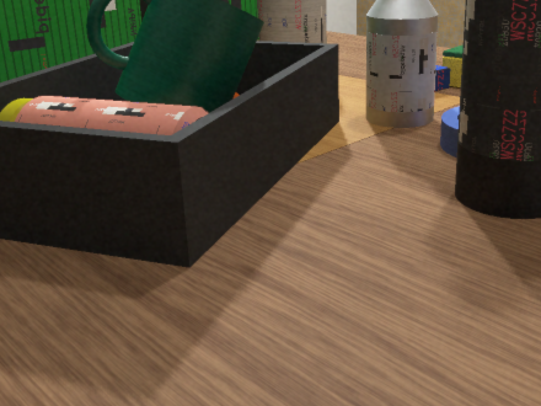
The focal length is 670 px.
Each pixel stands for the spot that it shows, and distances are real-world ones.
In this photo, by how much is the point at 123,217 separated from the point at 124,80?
0.140 m

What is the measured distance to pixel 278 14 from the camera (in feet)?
2.544

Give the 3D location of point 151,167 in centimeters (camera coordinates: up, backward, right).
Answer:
(1.9, -37.0, -6.5)

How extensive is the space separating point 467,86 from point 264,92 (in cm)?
13.7

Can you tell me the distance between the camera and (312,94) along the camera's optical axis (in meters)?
0.557

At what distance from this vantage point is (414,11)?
0.577 meters

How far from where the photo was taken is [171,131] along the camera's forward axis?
1.366ft

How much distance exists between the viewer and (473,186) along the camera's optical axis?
0.434m

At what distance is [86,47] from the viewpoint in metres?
1.008

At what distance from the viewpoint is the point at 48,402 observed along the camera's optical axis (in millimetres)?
288

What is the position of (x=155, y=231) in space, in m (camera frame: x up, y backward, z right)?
(-0.016, -0.386, -0.065)

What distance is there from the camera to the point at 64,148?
0.387 metres

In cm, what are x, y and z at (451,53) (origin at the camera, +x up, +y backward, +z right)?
(16.8, -73.4, 20.3)

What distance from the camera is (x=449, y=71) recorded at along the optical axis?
737 millimetres
